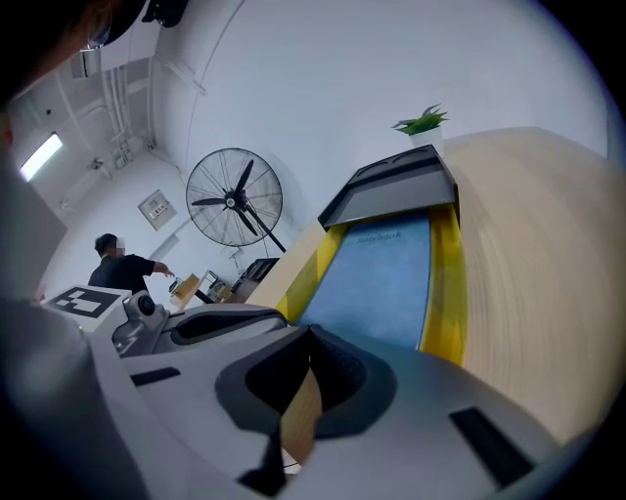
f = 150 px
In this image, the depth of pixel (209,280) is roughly seven feet.
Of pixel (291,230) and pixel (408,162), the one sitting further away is pixel (291,230).
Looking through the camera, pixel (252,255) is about nine feet away.
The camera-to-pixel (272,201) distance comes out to four feet.
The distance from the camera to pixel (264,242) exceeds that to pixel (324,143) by four feet.
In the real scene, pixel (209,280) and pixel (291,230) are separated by six feet, point to point.
